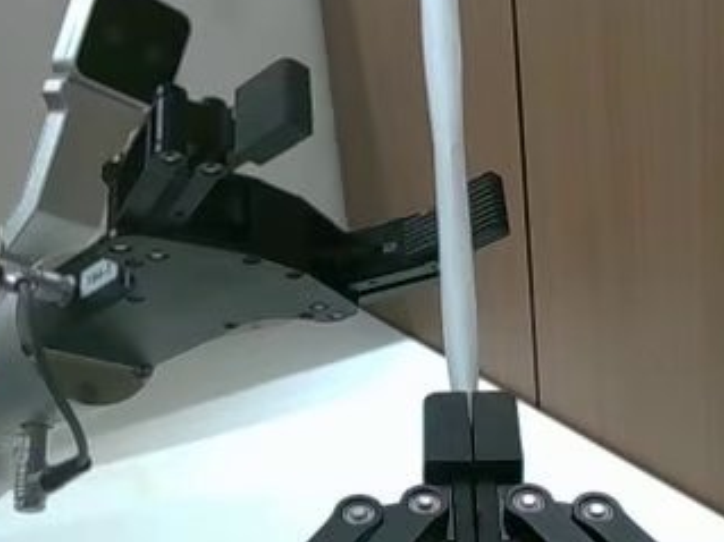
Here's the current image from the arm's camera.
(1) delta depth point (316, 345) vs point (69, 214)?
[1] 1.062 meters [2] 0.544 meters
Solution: 2
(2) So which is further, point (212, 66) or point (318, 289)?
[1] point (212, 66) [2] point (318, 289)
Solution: 1
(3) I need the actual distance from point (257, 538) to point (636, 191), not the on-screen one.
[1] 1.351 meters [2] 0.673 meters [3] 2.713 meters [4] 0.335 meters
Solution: 4
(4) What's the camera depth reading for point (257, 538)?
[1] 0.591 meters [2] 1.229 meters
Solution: 1
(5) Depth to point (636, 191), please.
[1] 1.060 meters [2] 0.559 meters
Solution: 2
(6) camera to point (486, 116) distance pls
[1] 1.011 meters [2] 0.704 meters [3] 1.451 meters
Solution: 2
